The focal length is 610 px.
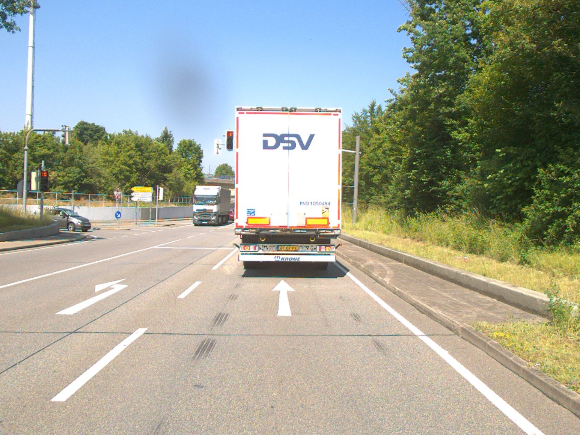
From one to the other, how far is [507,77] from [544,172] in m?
3.66

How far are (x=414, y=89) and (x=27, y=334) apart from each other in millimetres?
19625

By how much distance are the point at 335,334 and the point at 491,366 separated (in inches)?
90.6

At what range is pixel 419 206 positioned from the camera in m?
27.0

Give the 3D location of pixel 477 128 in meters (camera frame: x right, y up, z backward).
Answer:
(6.90, 3.11, -22.20)

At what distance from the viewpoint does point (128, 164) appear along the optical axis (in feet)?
246

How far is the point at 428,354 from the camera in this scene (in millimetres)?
6857

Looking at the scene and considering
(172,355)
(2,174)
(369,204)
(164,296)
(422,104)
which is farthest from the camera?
(2,174)

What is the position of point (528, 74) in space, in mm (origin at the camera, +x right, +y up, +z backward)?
(6067, 3459, -15305)

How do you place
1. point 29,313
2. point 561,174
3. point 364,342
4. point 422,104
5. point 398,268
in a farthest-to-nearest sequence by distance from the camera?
1. point 422,104
2. point 398,268
3. point 561,174
4. point 29,313
5. point 364,342

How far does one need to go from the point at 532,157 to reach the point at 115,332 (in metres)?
13.8

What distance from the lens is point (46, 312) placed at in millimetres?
9522

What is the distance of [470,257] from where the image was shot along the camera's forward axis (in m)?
16.6

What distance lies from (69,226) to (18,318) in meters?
34.1

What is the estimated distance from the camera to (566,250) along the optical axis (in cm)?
1332

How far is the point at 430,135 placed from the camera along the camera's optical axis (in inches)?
1056

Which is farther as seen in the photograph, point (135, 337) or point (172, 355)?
point (135, 337)

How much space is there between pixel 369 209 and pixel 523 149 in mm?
27095

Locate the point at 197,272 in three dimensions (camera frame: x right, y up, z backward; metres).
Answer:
(-2.47, -1.40, -16.21)

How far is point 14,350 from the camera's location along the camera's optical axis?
6.83m

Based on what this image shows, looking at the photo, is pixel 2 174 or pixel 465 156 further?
pixel 2 174

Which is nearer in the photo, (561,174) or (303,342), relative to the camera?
(303,342)

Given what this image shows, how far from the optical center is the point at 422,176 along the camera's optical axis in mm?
26317
